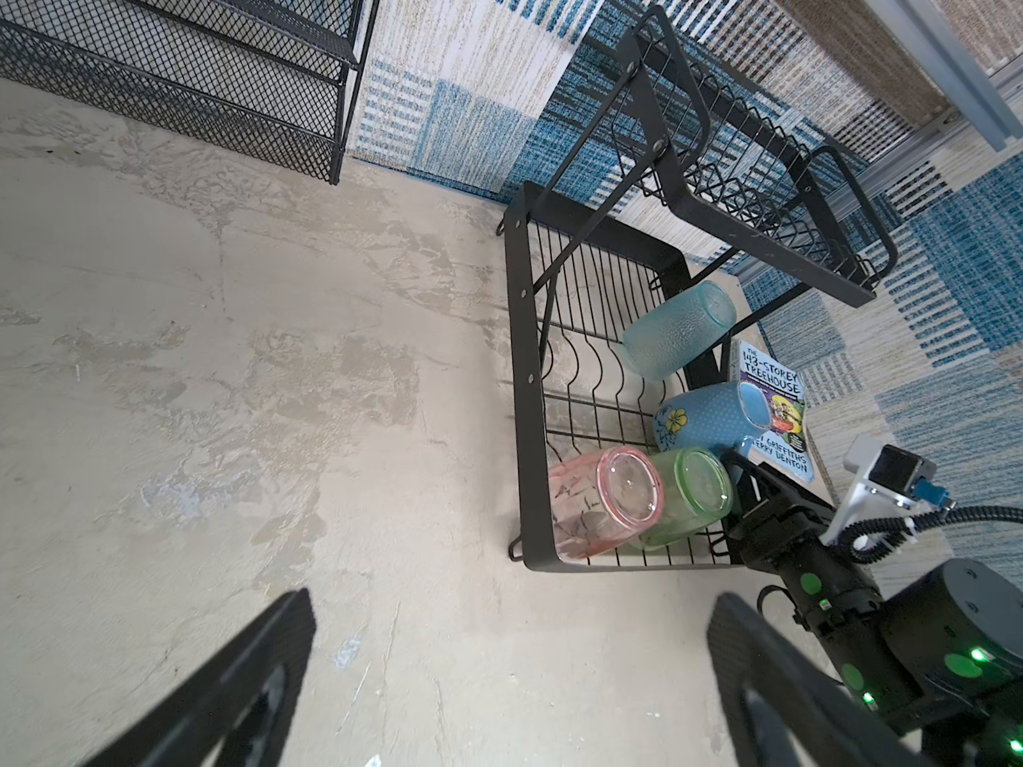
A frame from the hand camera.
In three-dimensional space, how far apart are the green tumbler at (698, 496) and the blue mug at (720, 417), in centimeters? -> Best guess: 11.5 centimeters.
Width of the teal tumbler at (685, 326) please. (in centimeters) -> Maybe 7.2 centimeters.
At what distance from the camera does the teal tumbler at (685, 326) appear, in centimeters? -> About 48.5 centimeters from the camera.
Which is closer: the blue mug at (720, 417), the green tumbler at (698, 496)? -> the green tumbler
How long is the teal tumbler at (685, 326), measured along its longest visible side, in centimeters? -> 13.9 centimeters, roughly.
